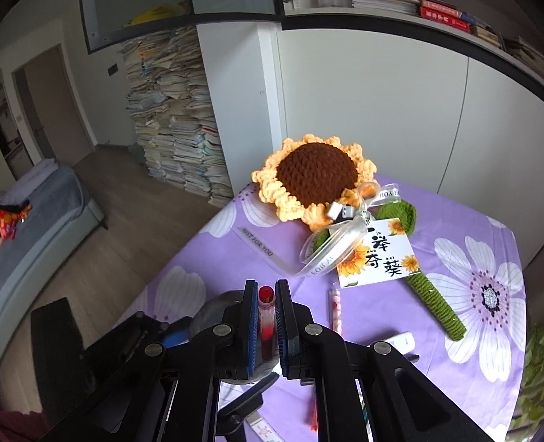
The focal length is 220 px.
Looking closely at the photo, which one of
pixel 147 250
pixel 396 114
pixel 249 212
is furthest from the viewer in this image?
pixel 147 250

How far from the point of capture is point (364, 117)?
1.760ft

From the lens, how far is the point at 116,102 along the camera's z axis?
5.487 feet

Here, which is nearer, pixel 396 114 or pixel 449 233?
pixel 449 233

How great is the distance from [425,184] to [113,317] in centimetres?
130.8

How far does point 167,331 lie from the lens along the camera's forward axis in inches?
5.89

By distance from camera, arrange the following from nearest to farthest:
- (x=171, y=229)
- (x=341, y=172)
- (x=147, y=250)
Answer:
(x=341, y=172) → (x=147, y=250) → (x=171, y=229)

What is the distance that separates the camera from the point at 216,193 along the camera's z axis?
116.1 cm

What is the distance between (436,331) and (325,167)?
274 mm

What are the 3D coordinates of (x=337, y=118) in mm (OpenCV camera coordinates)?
(190, -297, 581)

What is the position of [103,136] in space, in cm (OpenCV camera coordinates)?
(-238.5, -123.7, 235.9)

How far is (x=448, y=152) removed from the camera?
0.449m

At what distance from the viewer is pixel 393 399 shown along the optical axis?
4.1cm

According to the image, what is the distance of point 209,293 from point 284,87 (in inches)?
23.83

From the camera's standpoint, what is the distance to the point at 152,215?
1222mm

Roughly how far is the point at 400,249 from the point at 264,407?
0.800 feet

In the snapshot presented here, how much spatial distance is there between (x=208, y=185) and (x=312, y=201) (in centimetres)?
99.0

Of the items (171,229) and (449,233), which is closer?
(449,233)

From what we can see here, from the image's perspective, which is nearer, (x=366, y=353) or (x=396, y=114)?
(x=366, y=353)

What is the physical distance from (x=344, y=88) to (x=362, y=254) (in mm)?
478

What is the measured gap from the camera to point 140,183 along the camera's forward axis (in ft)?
4.957

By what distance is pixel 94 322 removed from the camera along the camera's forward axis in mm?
726

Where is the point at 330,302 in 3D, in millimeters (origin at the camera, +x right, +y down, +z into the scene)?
(70, 96, 248)
